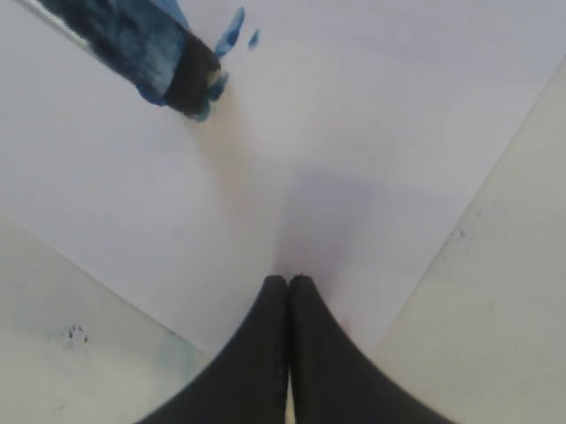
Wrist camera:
Prompt: Give the depth of the spot at (298,126) relative to the camera.
Response: 13.6 cm

Prompt: What's the camera's distance to the spot at (401,372)?
Response: 13.0 cm

Prompt: what is distance of the spot at (239,281) to the camera
Response: 13.0 cm

Prompt: Give an estimate of the distance between the spot at (356,128) and the spot at (422,147).
Response: 2.1 cm

Prompt: Given 20 cm, is the spot at (422,147) nearer the camera than that?
Response: Yes

Prompt: Determine the distance from the spot at (519,68) to the spot at (298,126).
Response: 7.3 cm

Prompt: Please compute the straight-line distance between the spot at (401,372) and the spot at (115,401).
Response: 8.3 cm

